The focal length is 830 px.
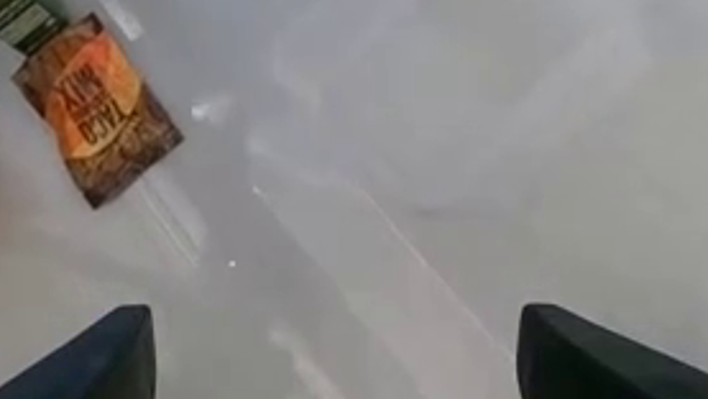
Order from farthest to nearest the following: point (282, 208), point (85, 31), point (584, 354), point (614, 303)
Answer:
point (85, 31) > point (282, 208) > point (614, 303) > point (584, 354)

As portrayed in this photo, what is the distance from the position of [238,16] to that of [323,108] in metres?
0.096

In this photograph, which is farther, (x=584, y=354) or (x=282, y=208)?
(x=282, y=208)

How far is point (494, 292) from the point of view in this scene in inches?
18.80

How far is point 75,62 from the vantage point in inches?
22.45

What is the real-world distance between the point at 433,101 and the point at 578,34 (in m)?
0.093

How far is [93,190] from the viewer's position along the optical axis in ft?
1.811

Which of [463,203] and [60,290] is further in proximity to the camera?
[60,290]

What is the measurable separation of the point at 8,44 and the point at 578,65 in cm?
37.8

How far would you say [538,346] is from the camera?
4.04 inches

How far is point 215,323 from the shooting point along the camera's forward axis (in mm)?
510

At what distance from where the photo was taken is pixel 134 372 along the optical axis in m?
0.091

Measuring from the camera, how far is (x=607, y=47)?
19.71 inches

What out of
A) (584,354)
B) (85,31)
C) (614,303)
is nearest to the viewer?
(584,354)

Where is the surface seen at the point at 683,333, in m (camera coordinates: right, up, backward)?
(0.169, -0.070, -0.450)

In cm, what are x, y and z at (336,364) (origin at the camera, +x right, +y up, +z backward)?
(-1.2, -9.6, -48.6)

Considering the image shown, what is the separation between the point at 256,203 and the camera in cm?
52.5

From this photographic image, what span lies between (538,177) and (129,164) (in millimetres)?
264

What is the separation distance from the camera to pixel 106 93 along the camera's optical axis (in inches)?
22.18

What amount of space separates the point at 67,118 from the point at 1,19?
0.080 m

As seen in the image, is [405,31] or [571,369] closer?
[571,369]

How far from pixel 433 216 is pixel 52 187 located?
0.266 meters

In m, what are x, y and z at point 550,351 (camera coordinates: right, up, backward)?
(0.022, -0.017, -0.098)
